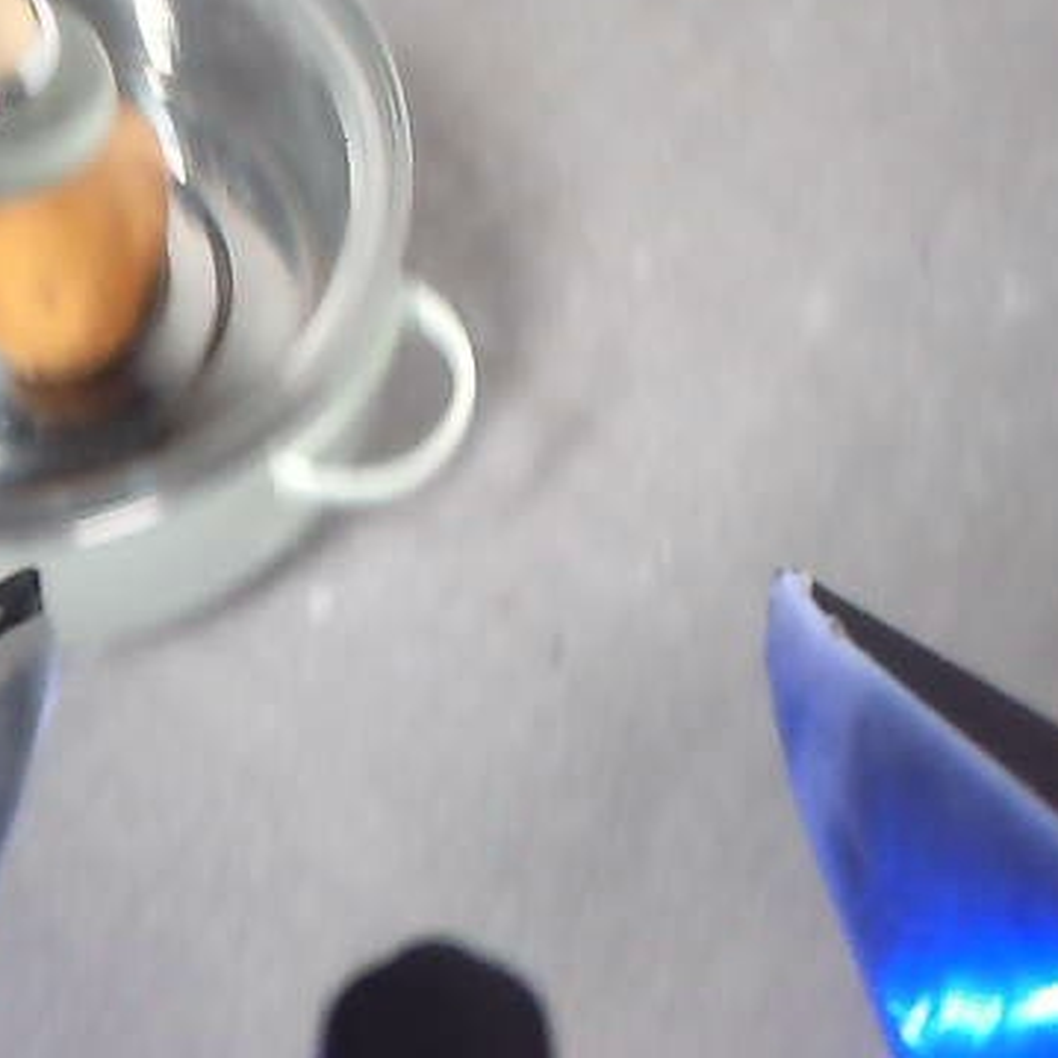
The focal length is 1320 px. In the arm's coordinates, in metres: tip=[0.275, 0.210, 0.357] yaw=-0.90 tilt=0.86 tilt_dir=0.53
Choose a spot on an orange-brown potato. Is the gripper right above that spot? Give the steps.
Orange-brown potato: at (57, 269)
Going straight down, the gripper lands at: (234, 902)
Offset right in the image ≈ -0.071 m
Offset up in the image ≈ 0.168 m
Image right, in the arm's axes = (cos(yaw), sin(yaw)) = (cos(-0.90), sin(-0.90)) = (0.622, -0.783)
Image up, in the arm's axes = (-sin(yaw), cos(yaw)) = (0.783, 0.622)
Move = offset right × image right + offset up × image up = -0.071 × (0.622, -0.783) + 0.168 × (0.783, 0.622) = (0.087, 0.160) m
Goal = tip + move = (0.275, 0.210) + (0.087, 0.160) = (0.362, 0.370) m
Length of the move = √(0.087² + 0.160²) = 0.182 m
Lined up (within 0.02 m)? 0.182 ≥ 0.02, so no
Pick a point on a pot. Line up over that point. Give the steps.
Pot: at (231, 523)
Going straight down, the gripper lands at: (234, 902)
Offset right in the image ≈ -0.013 m
Offset up in the image ≈ 0.092 m
Image right, in the arm's axes = (cos(yaw), sin(yaw)) = (cos(-0.90), sin(-0.90)) = (0.622, -0.783)
Image up, in the arm's axes = (-sin(yaw), cos(yaw)) = (0.783, 0.622)
Move = offset right × image right + offset up × image up = -0.013 × (0.622, -0.783) + 0.092 × (0.783, 0.622) = (0.064, 0.067) m
Goal = tip + move = (0.275, 0.210) + (0.064, 0.067) = (0.339, 0.277) m
Length of the move = √(0.064² + 0.067²) = 0.093 m
Lined up already (within 0.02 m)? 0.093 ≥ 0.02, so no
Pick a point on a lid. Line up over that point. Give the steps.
Lid: at (243, 57)
Going straight down, the gripper lands at: (234, 902)
Offset right in the image ≈ -0.022 m
Offset up in the image ≈ 0.243 m
Image right, in the arm's axes = (cos(yaw), sin(yaw)) = (cos(-0.90), sin(-0.90)) = (0.622, -0.783)
Image up, in the arm's axes = (-sin(yaw), cos(yaw)) = (0.783, 0.622)
Move = offset right × image right + offset up × image up = -0.022 × (0.622, -0.783) + 0.243 × (0.783, 0.622) = (0.177, 0.168) m
Goal = tip + move = (0.275, 0.210) + (0.177, 0.168) = (0.452, 0.378) m
Length of the move = √(0.177² + 0.168²) = 0.244 m
Lined up already (within 0.02 m)? 0.244 ≥ 0.02, so no
